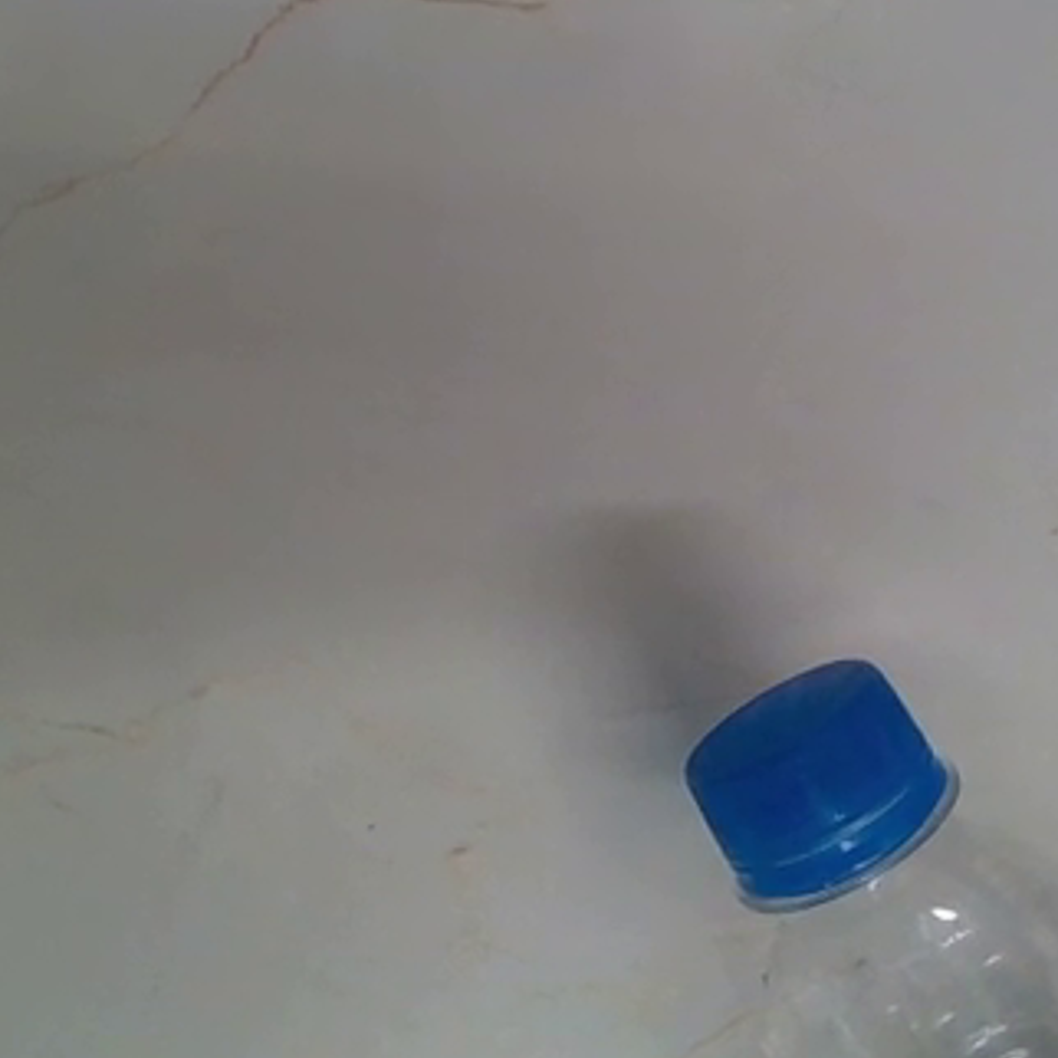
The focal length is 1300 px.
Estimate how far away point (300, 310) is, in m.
0.188
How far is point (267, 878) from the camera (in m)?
0.170
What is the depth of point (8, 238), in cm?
17.6
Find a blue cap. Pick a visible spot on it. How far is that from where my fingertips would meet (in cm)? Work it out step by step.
Where the fingertips would meet: at (568, 856), depth ≈ 9.4 cm
Blue cap: at (819, 780), depth ≈ 15.5 cm
Ahead = object depth - fingertip depth = 15.5 - 9.4 = 6.1 cm
Right of the fingertips ≈ 3.1 cm
Down from the fingertips ≈ 1.4 cm
Straight-line distance = √(ahead² + right² + down²) = √(6.1² + 3.1² + 1.4²) = 7.0 cm
